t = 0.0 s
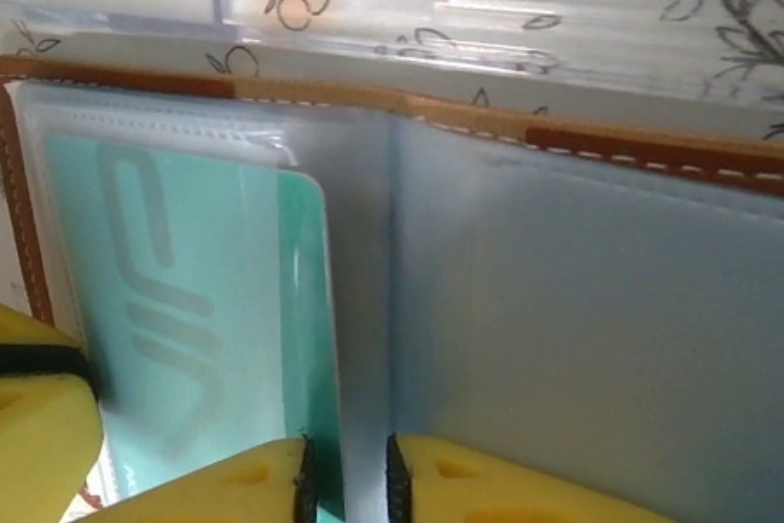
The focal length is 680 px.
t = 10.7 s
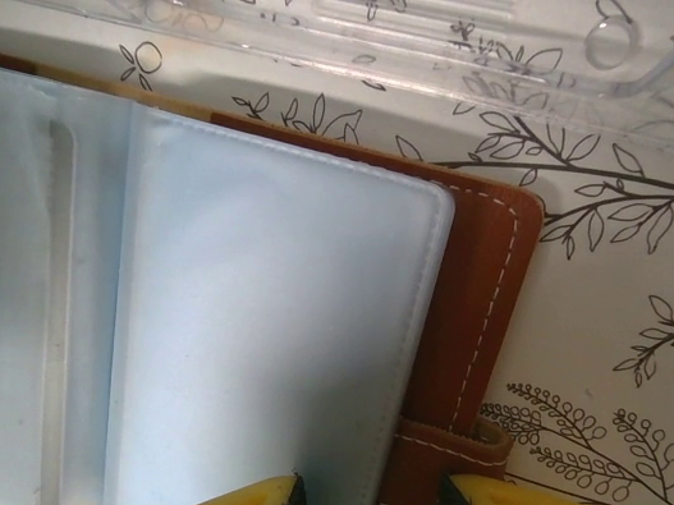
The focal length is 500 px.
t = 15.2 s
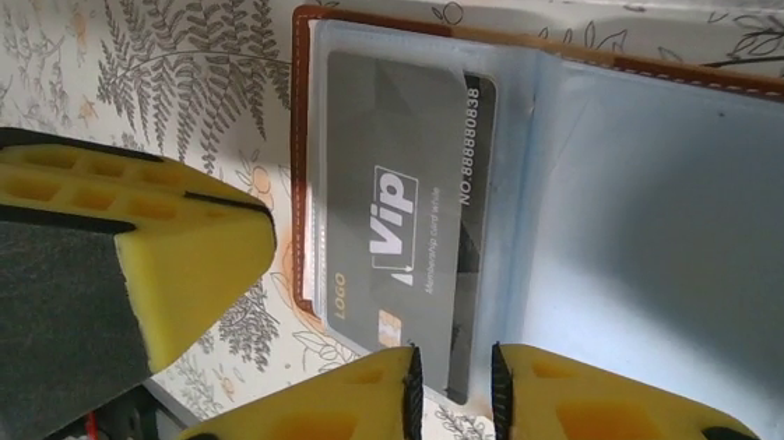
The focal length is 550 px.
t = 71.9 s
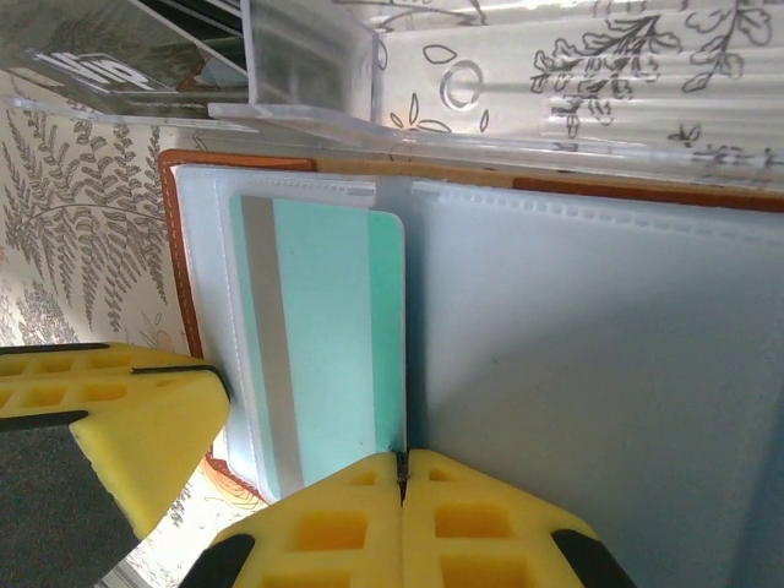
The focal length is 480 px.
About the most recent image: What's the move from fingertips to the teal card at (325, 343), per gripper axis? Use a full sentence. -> The arm brings its fingertips to the teal card at (325, 343) by translating the gripper 0.016 metres left, 0.020 metres up and 0.016 metres forward.
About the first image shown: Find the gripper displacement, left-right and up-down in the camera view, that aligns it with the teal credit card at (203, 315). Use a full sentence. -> Pointing the fingers straight at the teal credit card at (203, 315) calls for a shift of 0.022 metres left and 0.014 metres up.
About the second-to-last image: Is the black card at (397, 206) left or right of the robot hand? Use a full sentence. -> Measured against the claw, the black card at (397, 206) lies left.
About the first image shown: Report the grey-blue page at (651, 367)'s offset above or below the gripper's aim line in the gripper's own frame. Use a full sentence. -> In the wrist view, the vertical jog that puts the tool tip in line with the grey-blue page at (651, 367) is 0.024 metres up.
